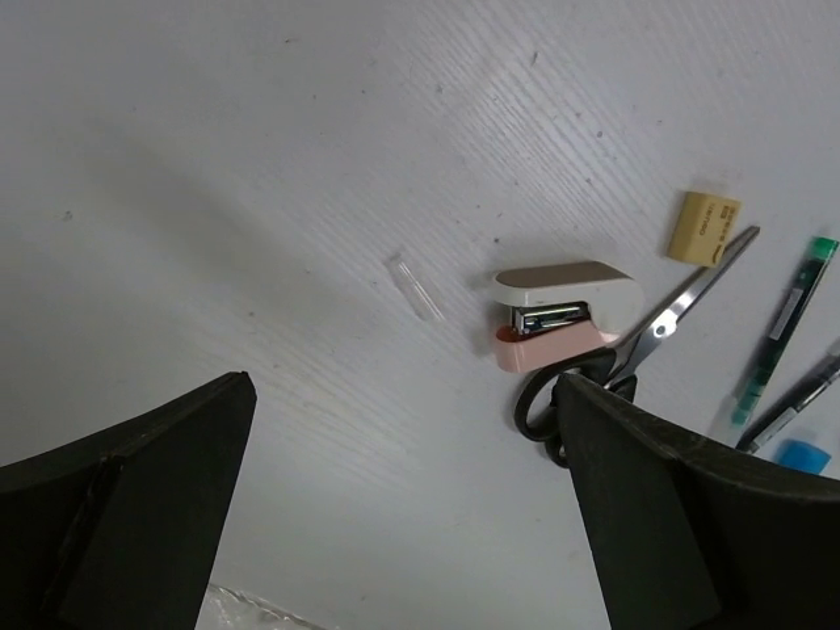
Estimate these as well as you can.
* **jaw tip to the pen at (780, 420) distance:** 27.3 centimeters
